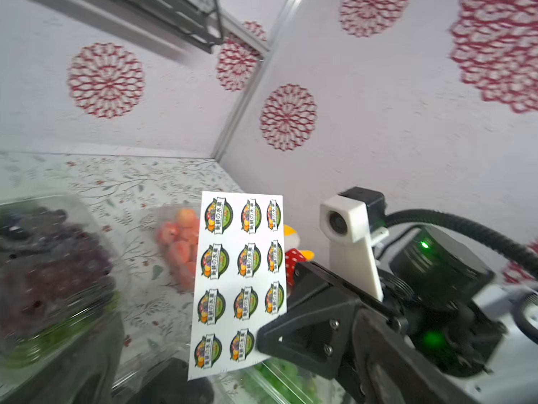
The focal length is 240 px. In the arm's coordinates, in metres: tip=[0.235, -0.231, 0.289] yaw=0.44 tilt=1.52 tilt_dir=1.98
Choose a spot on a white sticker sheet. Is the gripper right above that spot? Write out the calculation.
White sticker sheet: pixel (241, 291)
Going straight down, the gripper lands: below the picture
Gap right in the picture ≈ 0.022 m
Gap up in the picture ≈ 0.054 m
Picture right, in the arm's axes = (cos(yaw), sin(yaw)) = (cos(0.44), sin(0.44)) = (0.905, 0.426)
Picture up, in the arm's axes = (-sin(yaw), cos(yaw)) = (-0.426, 0.905)
Move = gap right · picture right + gap up · picture up = 0.022 · (0.905, 0.426) + 0.054 · (-0.426, 0.905) = (-0.003, 0.058) m
New position = tip + move = (0.235, -0.231) + (-0.003, 0.058) = (0.232, -0.173) m
Length of the move = √((-0.003)² + 0.058²) = 0.058 m
Lined up (within 0.02 m)? 0.058 ≥ 0.02, so no
